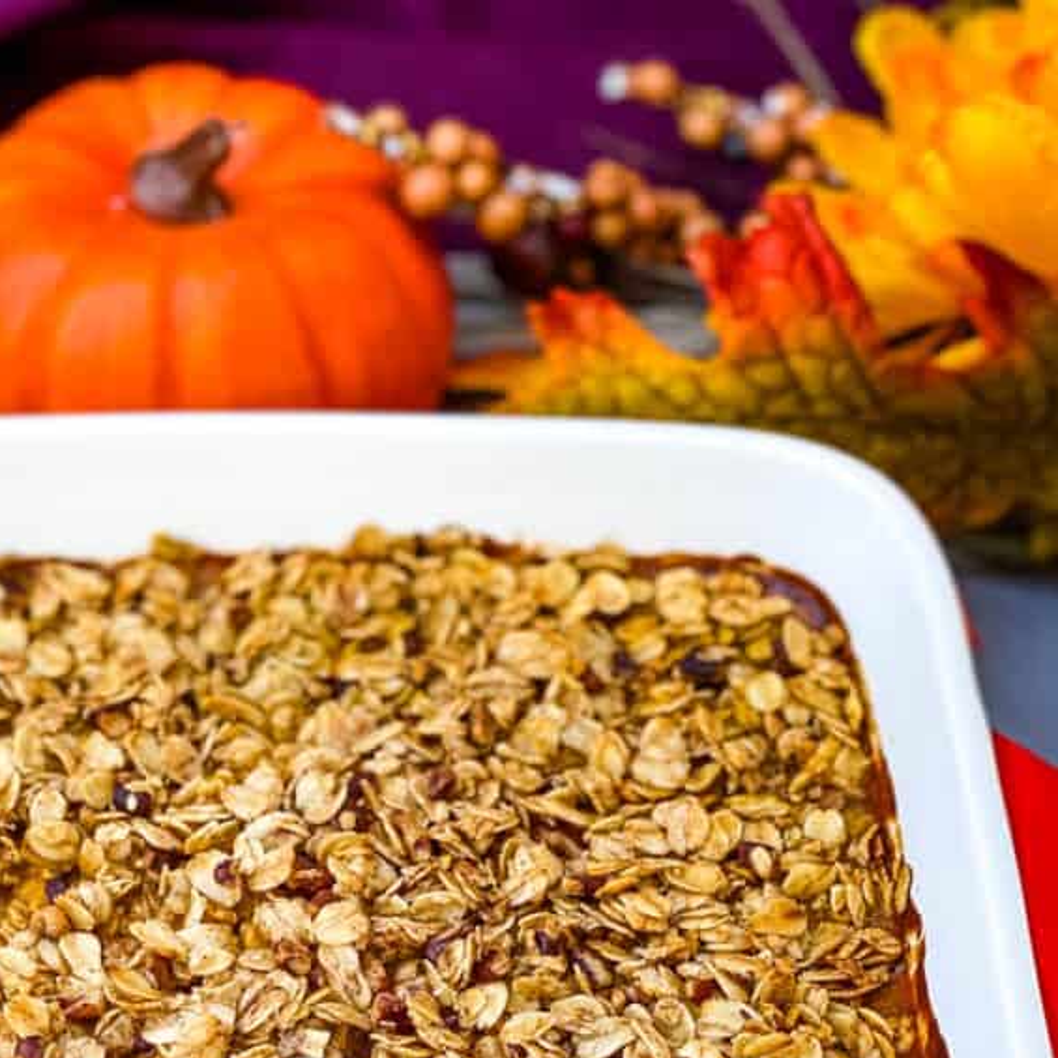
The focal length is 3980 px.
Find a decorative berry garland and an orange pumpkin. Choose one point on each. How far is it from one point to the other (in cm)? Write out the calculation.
Decorative berry garland: at (607, 190), depth ≈ 80.7 cm
Orange pumpkin: at (176, 257), depth ≈ 78.0 cm
Gap in the image plane ≈ 8.9 cm
Depth gap = 80.7 − 78.0 = 2.7 cm
Total distance = √(gap in the image plane² + depth gap²) = √(8.9² + 2.7²) = 9.3 cm
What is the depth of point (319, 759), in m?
0.703
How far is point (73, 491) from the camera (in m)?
0.742
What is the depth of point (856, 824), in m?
0.705
